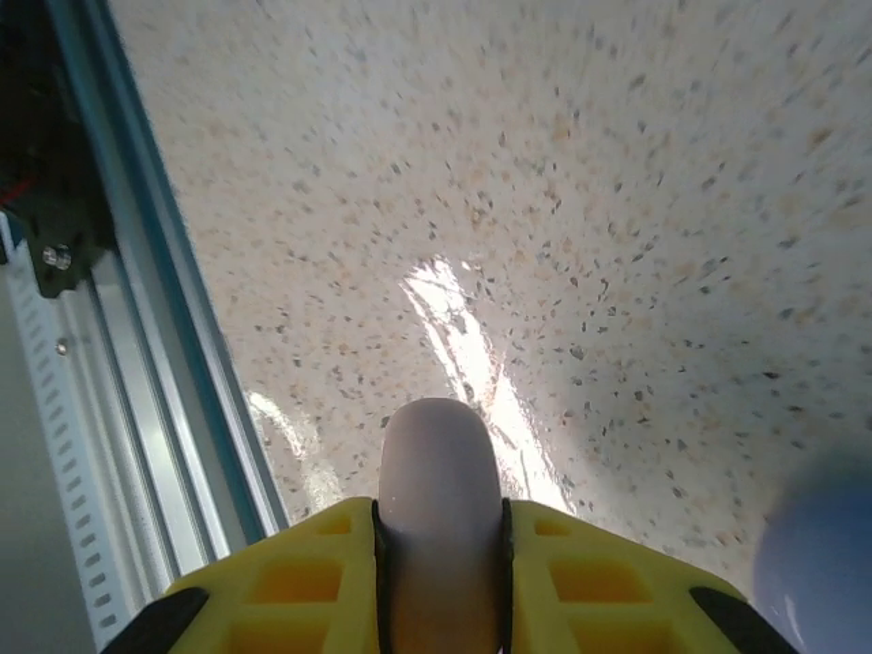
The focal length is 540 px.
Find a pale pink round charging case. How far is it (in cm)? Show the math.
Pixel: (436, 497)
Opposite edges: (383, 525), (500, 525)
Size in pixels = 500 − 383 = 117 px
Real size ≈ 1.7 cm
Distance from the camera = focal length × real size ÷ size in pixels = 540 × 1.7 ÷ 117 = 7.8 cm
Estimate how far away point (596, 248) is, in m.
0.15
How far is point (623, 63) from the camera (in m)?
0.15
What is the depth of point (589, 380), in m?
0.15
